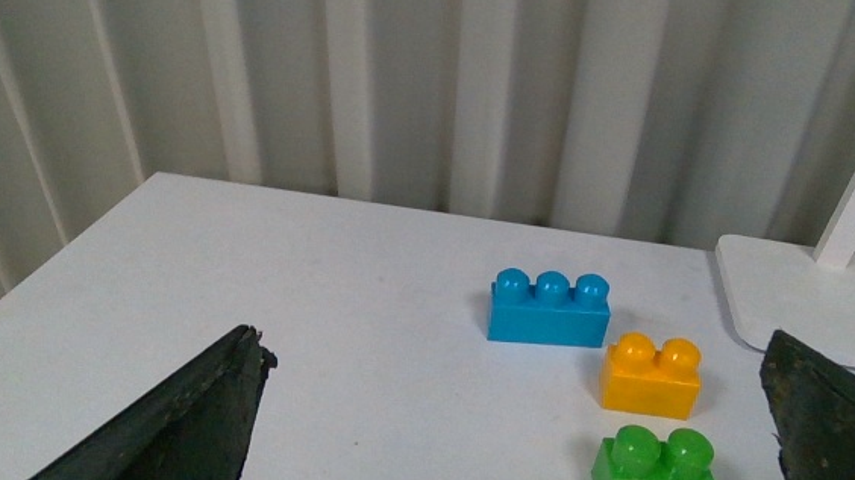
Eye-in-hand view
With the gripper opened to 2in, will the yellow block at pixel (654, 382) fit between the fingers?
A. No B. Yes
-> A. No
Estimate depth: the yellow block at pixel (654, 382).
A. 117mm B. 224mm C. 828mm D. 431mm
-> D. 431mm
